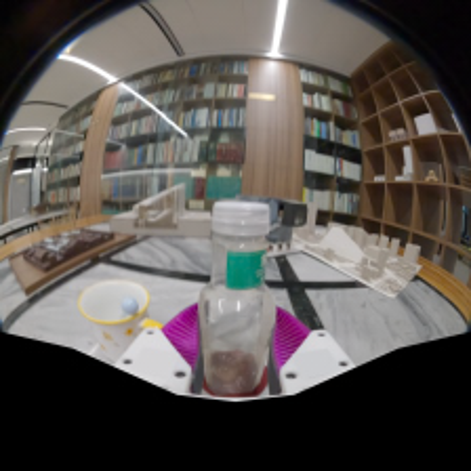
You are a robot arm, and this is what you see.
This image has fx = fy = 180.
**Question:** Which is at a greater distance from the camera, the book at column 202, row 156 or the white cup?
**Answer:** book

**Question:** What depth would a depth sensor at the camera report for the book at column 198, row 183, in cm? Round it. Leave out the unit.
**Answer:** 228

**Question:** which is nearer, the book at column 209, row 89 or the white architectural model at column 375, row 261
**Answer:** white architectural model

